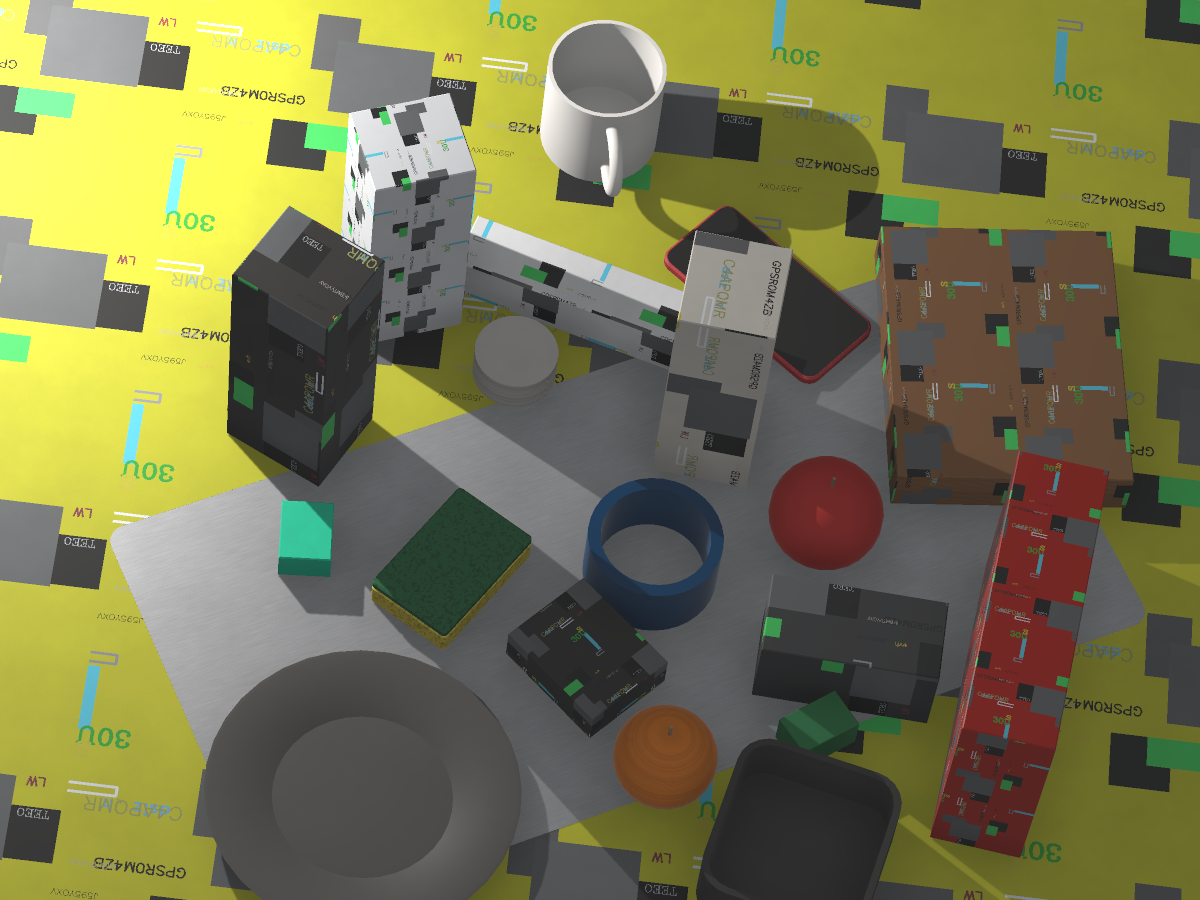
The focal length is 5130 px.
The cylinder at [515, 361] is at a depth of 11.8 ft.
The depth at pixel [441, 803] is 11.3 ft.
The distance between the lens and the block at [306, 538] is 11.5 ft.
The depth at pixel [1058, 889] is 11.3 ft.
The picture puts the box at [1020, 654] at a depth of 11.0 ft.
The picture puts pixel [474, 651] at a depth of 11.5 ft.
